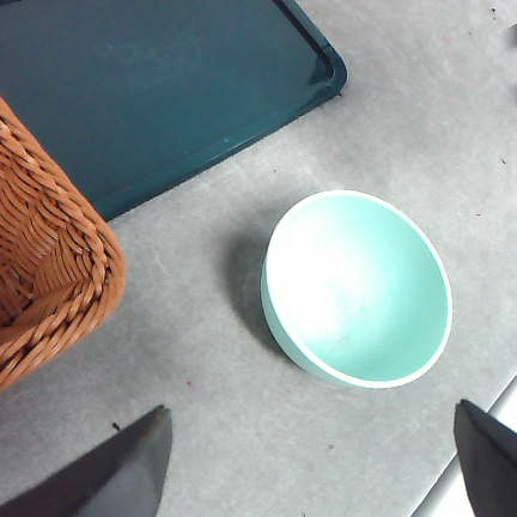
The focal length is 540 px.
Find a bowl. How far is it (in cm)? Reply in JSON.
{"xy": [358, 289], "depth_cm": 37.6}
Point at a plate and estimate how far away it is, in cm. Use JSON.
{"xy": [126, 84], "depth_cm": 35.1}
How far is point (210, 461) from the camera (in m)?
0.29
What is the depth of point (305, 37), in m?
0.44
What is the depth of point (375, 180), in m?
0.42
